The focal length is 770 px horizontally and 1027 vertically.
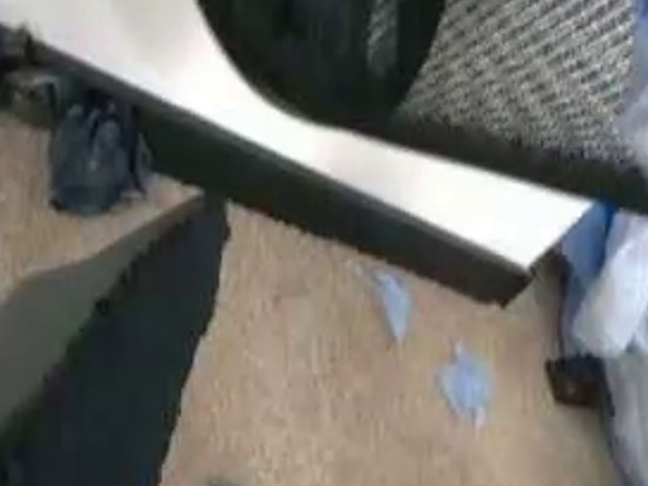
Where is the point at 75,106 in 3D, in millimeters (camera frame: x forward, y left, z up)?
(535, 158, 67)

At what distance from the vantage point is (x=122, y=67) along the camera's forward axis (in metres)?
0.540

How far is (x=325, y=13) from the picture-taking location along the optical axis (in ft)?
0.982

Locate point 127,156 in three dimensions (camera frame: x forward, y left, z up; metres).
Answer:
(0.557, 0.130, 0.045)

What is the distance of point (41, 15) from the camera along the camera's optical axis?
503 millimetres

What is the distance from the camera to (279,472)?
563mm

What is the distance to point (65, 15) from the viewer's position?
0.506 meters

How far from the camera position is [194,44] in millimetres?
539

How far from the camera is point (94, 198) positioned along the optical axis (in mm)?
548

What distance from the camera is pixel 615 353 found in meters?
0.861

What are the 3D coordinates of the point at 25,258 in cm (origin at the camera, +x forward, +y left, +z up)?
(50.7, 17.8, -0.7)

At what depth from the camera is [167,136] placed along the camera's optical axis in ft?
1.901
